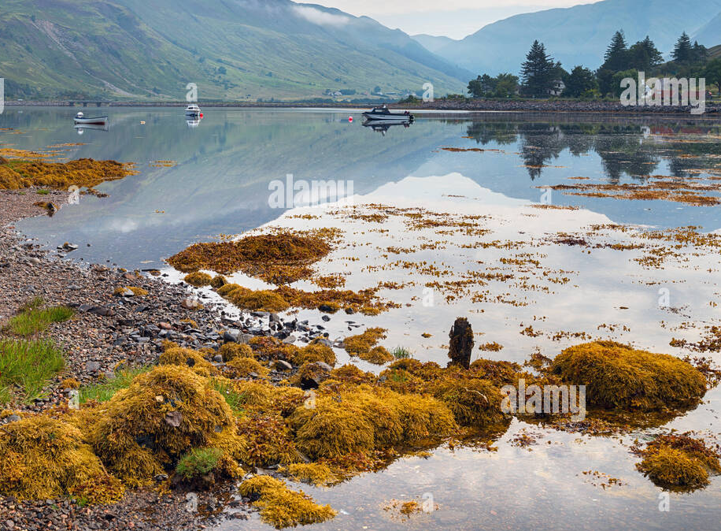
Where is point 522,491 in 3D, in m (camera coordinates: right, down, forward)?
(2.93, 4.11, 11.65)

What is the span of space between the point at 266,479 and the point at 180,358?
16.8ft

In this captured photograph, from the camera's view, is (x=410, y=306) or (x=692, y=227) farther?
(x=692, y=227)

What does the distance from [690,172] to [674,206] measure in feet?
70.1

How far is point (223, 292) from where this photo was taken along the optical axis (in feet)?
78.3

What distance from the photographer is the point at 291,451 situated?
12299 mm

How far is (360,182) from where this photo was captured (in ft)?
191

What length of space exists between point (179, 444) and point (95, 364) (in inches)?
206

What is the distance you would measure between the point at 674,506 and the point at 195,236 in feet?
89.8

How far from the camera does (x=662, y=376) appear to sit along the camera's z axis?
1614cm

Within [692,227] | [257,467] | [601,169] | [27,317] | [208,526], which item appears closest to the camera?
[208,526]

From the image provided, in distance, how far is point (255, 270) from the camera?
27393mm

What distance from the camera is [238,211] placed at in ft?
138

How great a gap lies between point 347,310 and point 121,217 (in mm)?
22601

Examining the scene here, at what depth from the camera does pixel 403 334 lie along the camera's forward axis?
19.9 meters

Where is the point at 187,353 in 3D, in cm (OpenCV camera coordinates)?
(-447, 226, 1553)

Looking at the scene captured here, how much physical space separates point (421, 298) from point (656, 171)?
49481 mm

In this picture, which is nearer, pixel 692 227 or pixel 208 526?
pixel 208 526

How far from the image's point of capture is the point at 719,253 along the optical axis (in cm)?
3104

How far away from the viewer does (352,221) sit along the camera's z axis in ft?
129

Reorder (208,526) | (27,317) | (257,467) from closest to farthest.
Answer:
1. (208,526)
2. (257,467)
3. (27,317)

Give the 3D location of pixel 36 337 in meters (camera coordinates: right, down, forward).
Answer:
(-9.09, 2.03, 16.51)

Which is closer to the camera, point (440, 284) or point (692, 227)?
point (440, 284)
